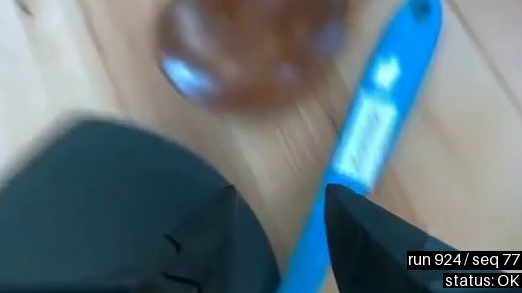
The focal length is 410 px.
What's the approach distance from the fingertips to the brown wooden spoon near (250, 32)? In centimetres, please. ~3.3 centimetres
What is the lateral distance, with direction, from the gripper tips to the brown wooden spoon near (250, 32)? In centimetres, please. left by 0.9 centimetres
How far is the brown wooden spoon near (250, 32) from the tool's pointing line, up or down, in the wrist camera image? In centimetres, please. up by 4.1 centimetres
